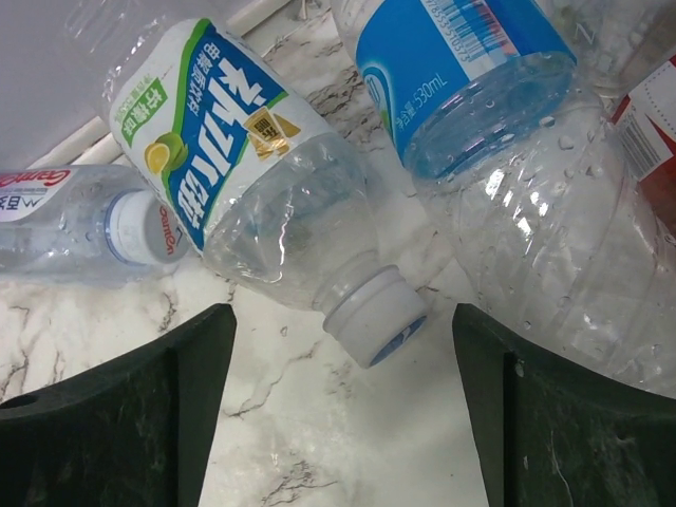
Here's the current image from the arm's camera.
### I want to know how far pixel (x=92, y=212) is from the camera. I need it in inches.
Its depth is about 7.6in.

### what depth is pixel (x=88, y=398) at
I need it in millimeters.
It's 78mm away.

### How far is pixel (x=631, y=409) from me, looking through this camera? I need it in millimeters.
Approximately 62mm.

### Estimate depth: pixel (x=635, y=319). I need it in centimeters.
The camera is 15.3cm from pixel (x=635, y=319).

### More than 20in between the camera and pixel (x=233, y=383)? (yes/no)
No.

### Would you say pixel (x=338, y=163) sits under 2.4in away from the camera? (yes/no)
No.

